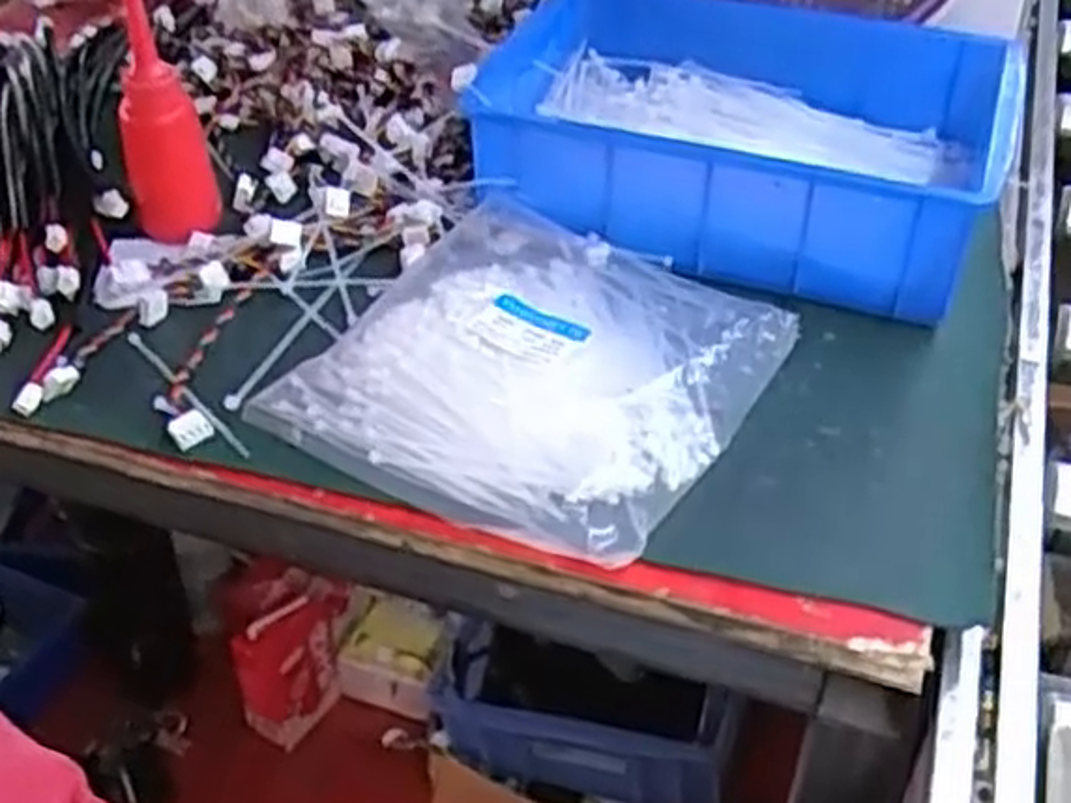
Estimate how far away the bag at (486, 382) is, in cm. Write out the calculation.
Edges: (243, 417), (798, 323)
Physical size ≈ 28.2 cm
Size in pixels = sqrt((798 - 243)^2 + (417 - 323)^2) = 563 px
Focal length ≈ 1210 px
Depth = focal length * physical size / size in pixels = 1210 * 28.2 / 563 = 60.6 cm
